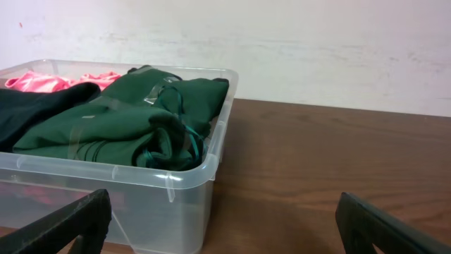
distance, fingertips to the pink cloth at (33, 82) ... 392 millimeters
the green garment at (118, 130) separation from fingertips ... 117 millimeters
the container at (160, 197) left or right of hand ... left
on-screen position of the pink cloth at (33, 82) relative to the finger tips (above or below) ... above
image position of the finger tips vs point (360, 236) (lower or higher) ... higher
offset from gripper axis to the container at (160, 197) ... left: 50 millimeters / down: 55 millimeters
